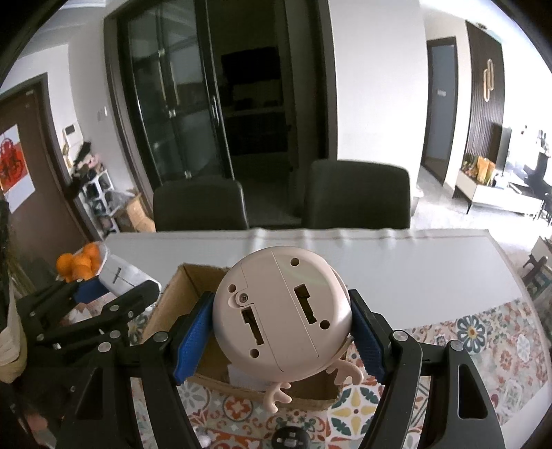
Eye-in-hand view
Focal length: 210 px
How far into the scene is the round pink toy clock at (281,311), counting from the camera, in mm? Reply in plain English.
The round pink toy clock at (281,311) appears at a camera distance of 91 mm.
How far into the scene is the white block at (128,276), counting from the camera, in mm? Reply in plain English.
The white block at (128,276) appears at a camera distance of 125 mm.
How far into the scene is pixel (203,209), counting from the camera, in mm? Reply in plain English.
Pixel (203,209) appears at a camera distance of 626 mm.
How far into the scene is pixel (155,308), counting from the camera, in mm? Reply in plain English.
Pixel (155,308) appears at a camera distance of 232 mm.
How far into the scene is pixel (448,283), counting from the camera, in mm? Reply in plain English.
Pixel (448,283) appears at a camera distance of 371 mm.
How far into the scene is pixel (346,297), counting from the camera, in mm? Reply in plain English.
Pixel (346,297) appears at a camera distance of 95 mm.
